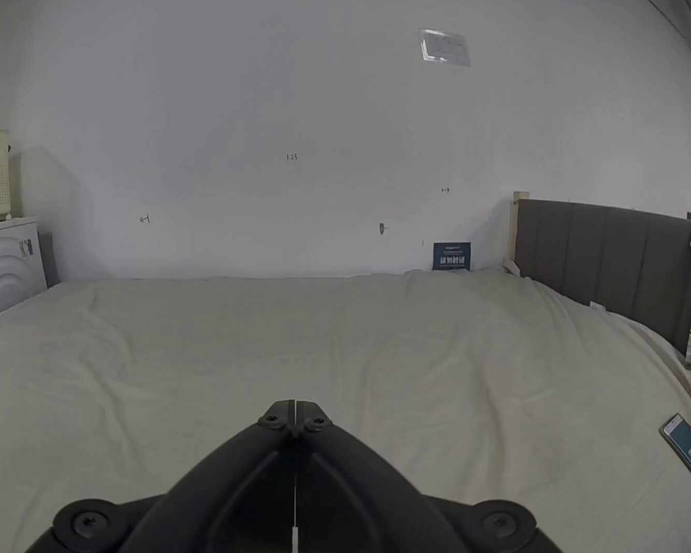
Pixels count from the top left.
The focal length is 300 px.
Camera distance of the surface at (209,382)? Answer in a sentence. Judging by eye, the surface at (209,382) is 423 millimetres from the camera.
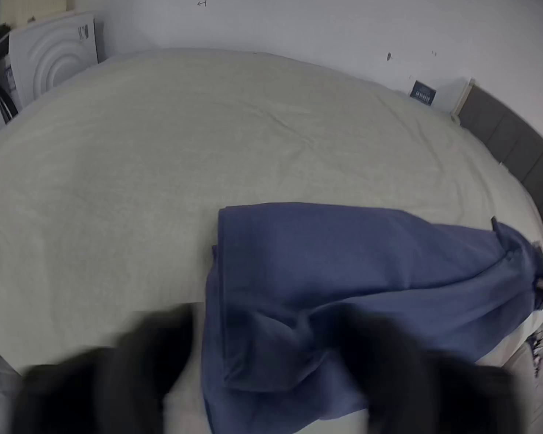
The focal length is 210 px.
Camera distance of the surface at (163,66)? Answer in a sentence. Judging by eye, the surface at (163,66) is 445 millimetres from the camera.
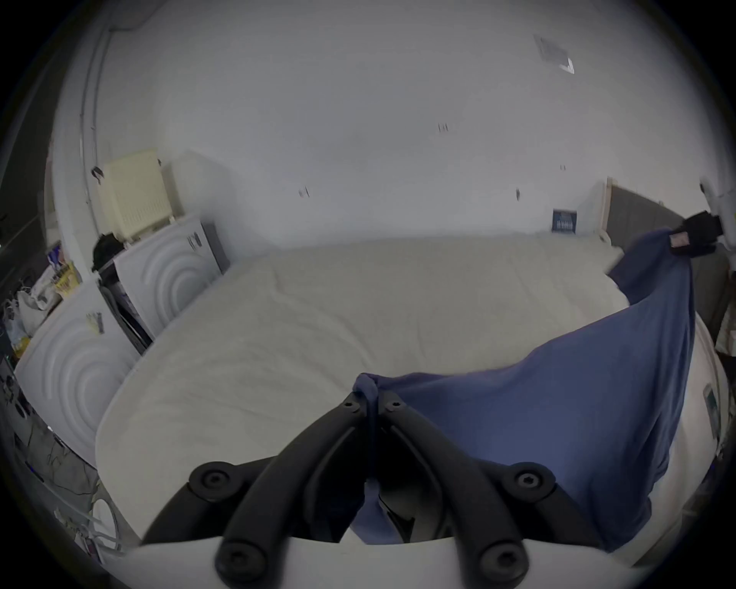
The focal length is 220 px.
Camera distance of the surface at (278,426)? Answer in a sentence. Judging by eye, the surface at (278,426) is 290 millimetres from the camera.
